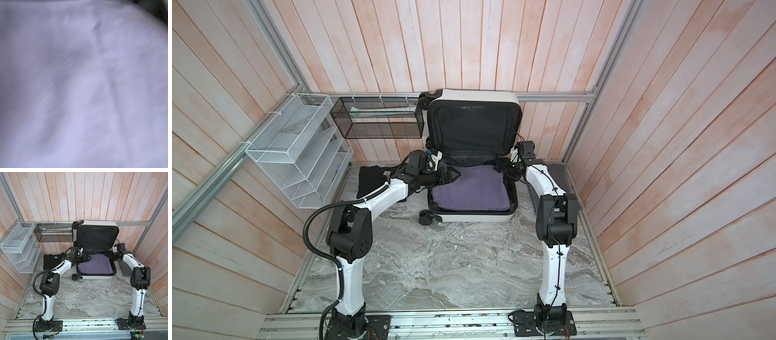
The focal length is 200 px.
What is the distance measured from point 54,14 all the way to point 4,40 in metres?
0.072

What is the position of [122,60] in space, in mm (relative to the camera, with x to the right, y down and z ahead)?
(52, -31, 261)

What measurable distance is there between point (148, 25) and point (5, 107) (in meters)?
0.217

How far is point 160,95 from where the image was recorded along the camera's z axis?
10.88 inches

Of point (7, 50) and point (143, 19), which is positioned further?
point (143, 19)

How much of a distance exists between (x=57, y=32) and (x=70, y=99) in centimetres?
7.2

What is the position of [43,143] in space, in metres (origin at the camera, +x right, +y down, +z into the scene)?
(-0.032, 0.044, 0.166)

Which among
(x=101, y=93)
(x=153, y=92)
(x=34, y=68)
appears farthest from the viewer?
(x=153, y=92)

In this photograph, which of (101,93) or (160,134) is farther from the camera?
(160,134)

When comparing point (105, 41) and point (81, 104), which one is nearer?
point (81, 104)

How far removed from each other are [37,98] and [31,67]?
0.027 m

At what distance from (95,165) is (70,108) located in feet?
0.194

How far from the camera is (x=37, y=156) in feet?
0.525

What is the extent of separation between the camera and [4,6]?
0.596 ft

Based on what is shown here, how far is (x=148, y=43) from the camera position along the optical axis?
10.84 inches

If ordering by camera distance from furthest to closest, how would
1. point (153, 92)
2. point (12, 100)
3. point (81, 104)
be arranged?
point (153, 92) → point (81, 104) → point (12, 100)

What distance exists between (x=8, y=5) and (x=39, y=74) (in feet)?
0.231

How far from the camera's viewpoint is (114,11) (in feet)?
0.853

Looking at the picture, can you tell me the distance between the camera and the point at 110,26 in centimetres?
25.9

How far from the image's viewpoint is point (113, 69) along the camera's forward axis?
24.9 centimetres

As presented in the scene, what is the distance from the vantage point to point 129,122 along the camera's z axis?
0.816 feet

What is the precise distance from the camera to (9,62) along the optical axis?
0.164 meters

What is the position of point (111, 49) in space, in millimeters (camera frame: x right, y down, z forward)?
(36, -44, 255)
